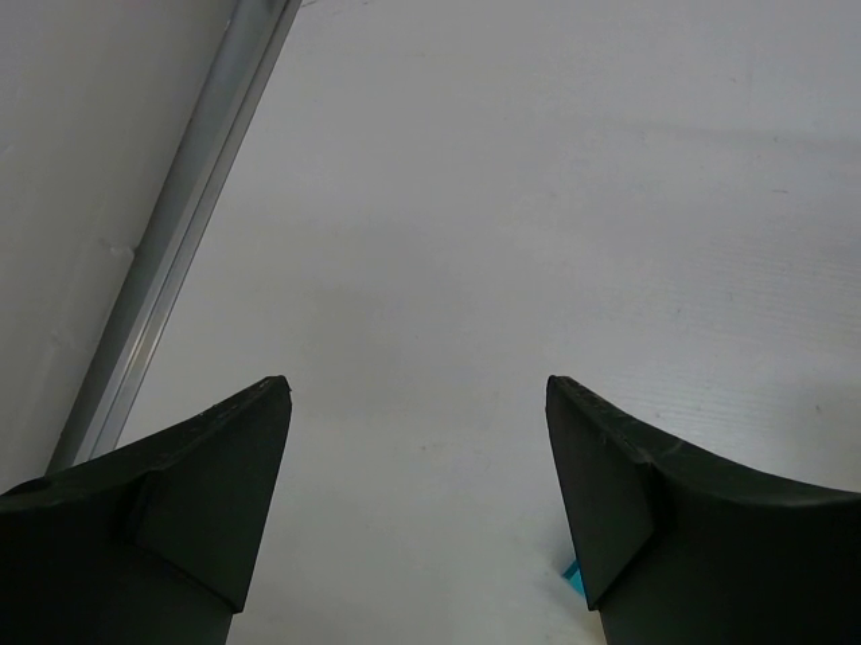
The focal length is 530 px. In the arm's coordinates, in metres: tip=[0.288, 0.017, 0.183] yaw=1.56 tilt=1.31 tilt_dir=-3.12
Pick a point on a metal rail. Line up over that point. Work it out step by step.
Metal rail: at (175, 255)
Going straight down, the gripper lands at: (458, 477)
Gap right in the image: about -0.222 m
Gap up in the image: about 0.179 m
Image right, in the arm's axes = (cos(yaw), sin(yaw)) = (cos(1.56), sin(1.56)) = (0.011, 1.000)
Image up, in the arm's axes = (-sin(yaw), cos(yaw)) = (-1.000, 0.011)
Move = gap right * image right + gap up * image up = -0.222 * (0.011, 1.000) + 0.179 * (-1.000, 0.011) = (-0.181, -0.220) m
New position = tip + move = (0.288, 0.017) + (-0.181, -0.220) = (0.107, -0.203) m
Length of the move = sqrt((-0.181)^2 + (-0.220)^2) = 0.285 m
Lined up before the move (within 0.02 m)? 0.285 >= 0.02, so no
